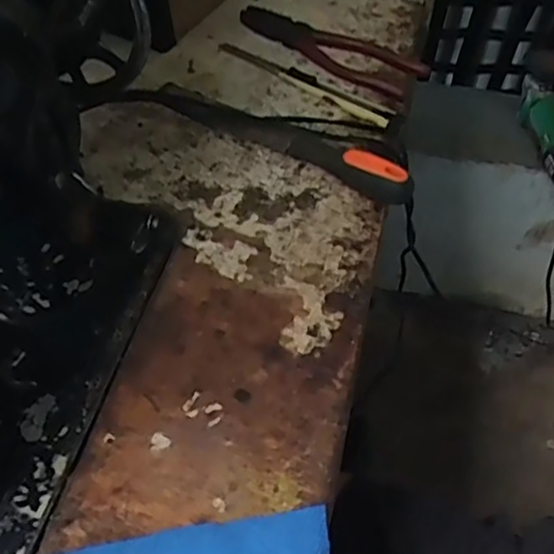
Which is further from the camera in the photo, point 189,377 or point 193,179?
point 193,179

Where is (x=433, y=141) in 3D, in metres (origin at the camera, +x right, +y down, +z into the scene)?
(0.267, -0.231, 1.074)

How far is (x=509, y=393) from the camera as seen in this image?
1.258 meters

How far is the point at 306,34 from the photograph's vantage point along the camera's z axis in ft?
2.045

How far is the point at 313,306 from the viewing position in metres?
0.445

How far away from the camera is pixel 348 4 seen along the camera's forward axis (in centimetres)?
66.6

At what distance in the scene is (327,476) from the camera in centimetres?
37.2

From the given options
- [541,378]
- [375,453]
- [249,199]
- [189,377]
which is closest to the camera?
[189,377]

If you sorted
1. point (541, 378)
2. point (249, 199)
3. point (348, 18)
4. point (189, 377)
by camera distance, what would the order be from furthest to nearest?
point (541, 378) → point (348, 18) → point (249, 199) → point (189, 377)

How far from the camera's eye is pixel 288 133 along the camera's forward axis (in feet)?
1.743

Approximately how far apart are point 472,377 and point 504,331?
0.147 metres

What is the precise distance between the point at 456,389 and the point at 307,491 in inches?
36.14

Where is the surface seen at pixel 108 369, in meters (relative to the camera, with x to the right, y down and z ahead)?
(-0.108, 0.060, 0.416)

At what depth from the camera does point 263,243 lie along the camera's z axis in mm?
481

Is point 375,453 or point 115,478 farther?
point 375,453

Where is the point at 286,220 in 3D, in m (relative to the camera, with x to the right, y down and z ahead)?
(0.008, -0.044, 0.495)

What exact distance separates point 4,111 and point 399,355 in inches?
38.39

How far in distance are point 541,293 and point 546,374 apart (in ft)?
0.553

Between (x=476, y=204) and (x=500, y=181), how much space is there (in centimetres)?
6.9

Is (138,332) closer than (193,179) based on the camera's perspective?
Yes

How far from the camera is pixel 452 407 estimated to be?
1.178 metres

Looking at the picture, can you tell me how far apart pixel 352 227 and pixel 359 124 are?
0.390ft

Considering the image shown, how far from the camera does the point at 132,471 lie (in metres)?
0.375
